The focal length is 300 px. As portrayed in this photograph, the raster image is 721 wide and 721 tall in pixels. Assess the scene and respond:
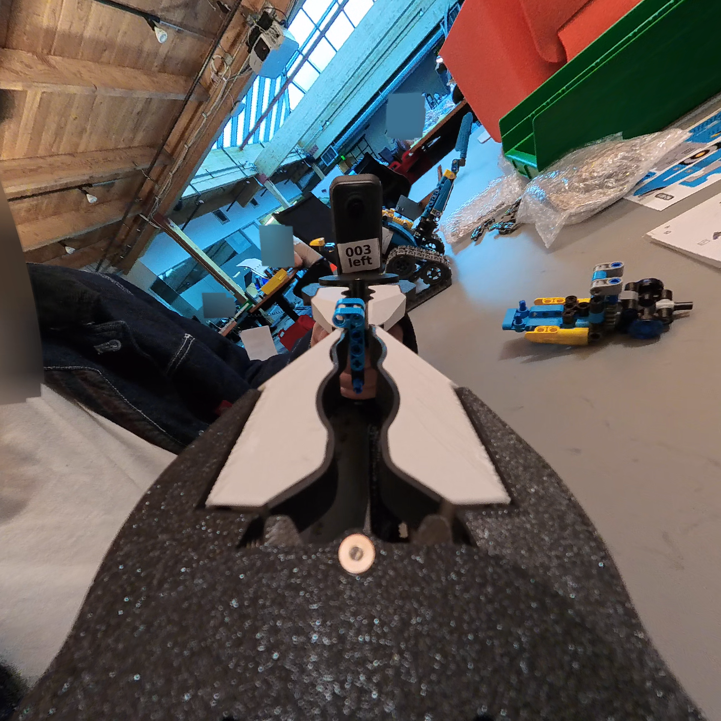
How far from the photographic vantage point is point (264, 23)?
3.512 m

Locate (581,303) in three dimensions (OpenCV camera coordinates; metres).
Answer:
(0.156, -0.040, 0.214)

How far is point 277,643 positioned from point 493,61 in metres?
0.807

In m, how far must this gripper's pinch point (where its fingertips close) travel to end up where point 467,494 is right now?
0.101

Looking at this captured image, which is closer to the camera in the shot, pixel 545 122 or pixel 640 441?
pixel 640 441

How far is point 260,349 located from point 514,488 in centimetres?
272.7

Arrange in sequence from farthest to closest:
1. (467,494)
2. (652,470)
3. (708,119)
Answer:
1. (708,119)
2. (652,470)
3. (467,494)

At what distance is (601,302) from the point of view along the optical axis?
187 mm

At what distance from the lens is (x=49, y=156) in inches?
135.00

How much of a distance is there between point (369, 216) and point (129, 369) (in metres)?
0.278

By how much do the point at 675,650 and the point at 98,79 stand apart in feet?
16.248

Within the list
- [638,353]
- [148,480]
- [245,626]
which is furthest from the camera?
[148,480]

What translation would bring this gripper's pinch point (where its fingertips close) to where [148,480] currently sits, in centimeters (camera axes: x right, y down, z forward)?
(-19.4, 12.5, 12.5)

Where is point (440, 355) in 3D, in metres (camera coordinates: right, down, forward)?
(0.087, -0.006, 0.328)

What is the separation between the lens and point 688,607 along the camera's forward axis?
0.358 feet

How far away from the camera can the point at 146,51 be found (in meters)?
3.384

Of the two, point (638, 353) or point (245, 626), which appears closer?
point (245, 626)

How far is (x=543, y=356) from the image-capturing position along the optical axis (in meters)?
0.234

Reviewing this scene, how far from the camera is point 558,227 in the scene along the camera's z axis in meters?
0.308

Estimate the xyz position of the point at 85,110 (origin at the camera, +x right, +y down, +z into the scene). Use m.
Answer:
(-3.021, -2.737, 3.317)

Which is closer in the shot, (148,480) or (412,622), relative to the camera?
(412,622)

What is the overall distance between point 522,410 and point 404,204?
98.5 centimetres

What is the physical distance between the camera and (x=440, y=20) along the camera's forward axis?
4.891m

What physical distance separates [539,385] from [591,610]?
194mm

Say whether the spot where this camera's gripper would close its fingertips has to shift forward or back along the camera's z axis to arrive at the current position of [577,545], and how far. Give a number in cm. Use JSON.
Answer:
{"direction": "back", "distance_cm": 9.6}

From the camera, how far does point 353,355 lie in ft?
0.493

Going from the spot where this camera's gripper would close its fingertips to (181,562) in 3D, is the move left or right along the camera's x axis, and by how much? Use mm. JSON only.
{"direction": "left", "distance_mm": 31}
